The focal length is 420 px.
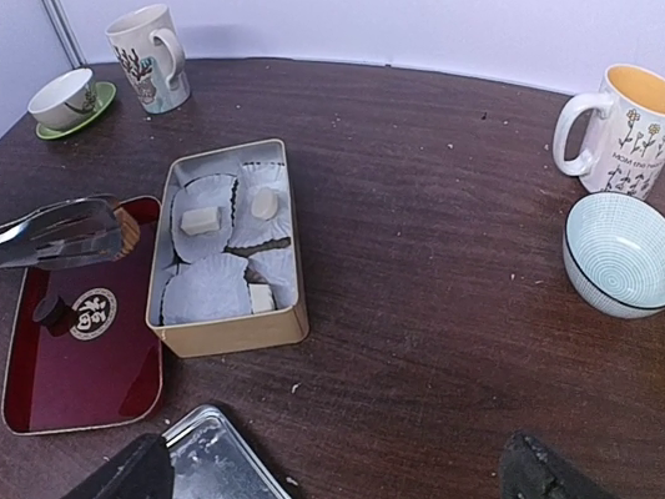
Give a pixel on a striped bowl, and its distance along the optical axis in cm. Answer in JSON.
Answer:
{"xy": [624, 256], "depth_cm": 30.7}

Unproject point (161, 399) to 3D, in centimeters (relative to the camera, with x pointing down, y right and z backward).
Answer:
(11.3, -12.7, -28.6)

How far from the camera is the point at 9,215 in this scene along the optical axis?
1.511ft

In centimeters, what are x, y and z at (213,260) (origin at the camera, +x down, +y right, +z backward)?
(1.0, -10.3, -36.1)

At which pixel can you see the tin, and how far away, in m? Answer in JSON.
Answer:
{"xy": [227, 331], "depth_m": 0.289}

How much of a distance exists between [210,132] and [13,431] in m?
0.400

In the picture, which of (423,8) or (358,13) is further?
(358,13)

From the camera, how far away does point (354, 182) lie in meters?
0.417

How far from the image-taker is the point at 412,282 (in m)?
0.340

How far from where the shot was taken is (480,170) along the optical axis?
41.1 cm

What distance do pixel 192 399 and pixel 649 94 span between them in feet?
1.602

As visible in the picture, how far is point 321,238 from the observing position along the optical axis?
37.8 cm

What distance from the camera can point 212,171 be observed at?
411mm

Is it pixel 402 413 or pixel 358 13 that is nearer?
pixel 402 413

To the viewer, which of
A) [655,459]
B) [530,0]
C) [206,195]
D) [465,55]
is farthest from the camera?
[465,55]

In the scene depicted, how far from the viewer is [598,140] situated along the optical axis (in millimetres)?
331

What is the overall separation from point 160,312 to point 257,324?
93 mm

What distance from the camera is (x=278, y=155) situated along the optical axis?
0.402m

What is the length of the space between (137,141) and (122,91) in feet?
0.608
